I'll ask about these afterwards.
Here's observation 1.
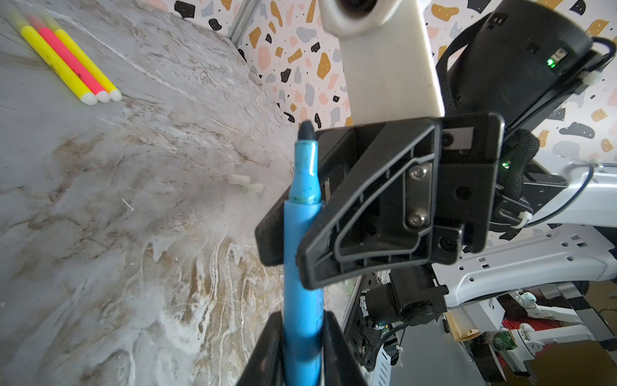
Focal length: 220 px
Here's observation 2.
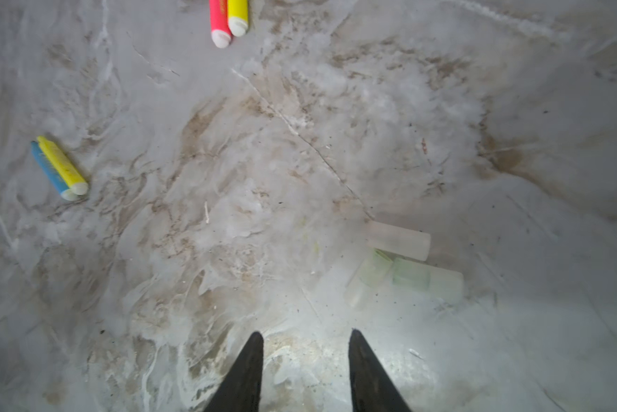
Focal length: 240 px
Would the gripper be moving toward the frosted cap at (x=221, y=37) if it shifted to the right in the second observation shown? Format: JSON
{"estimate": false}
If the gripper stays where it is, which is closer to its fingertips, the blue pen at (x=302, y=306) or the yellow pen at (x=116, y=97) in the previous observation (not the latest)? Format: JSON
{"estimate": "blue pen"}
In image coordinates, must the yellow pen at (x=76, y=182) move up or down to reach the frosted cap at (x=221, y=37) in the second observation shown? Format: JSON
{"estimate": "up"}
